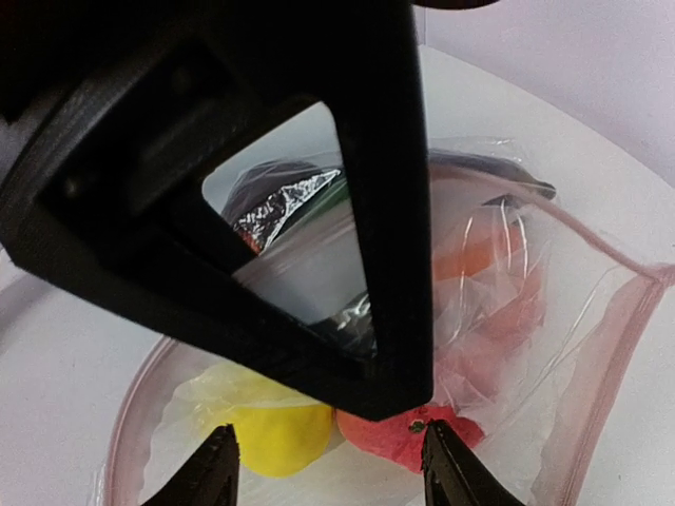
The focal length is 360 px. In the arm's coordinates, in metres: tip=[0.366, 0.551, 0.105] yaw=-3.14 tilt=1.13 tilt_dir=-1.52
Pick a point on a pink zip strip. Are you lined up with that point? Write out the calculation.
Pink zip strip: at (617, 364)
Spot straight below the gripper: (327, 438)
Error right in the image ≈ 0.182 m
Error up in the image ≈ 0.035 m
Image right, in the arm's axes = (cos(yaw), sin(yaw)) = (cos(-3.14), sin(-3.14)) = (-1.000, -0.002)
Image up, in the arm's axes = (-sin(yaw), cos(yaw)) = (0.002, -1.000)
Move = error right * image right + error up * image up = 0.182 * (-1.000, -0.002) + 0.035 * (0.002, -1.000) = (-0.182, -0.035) m
New position = tip + move = (0.366, 0.551) + (-0.182, -0.035) = (0.184, 0.516) m
Length of the move = sqrt((-0.182)^2 + (-0.035)^2) = 0.185 m
Lined up (within 0.02 m)? 0.185 >= 0.02, so no
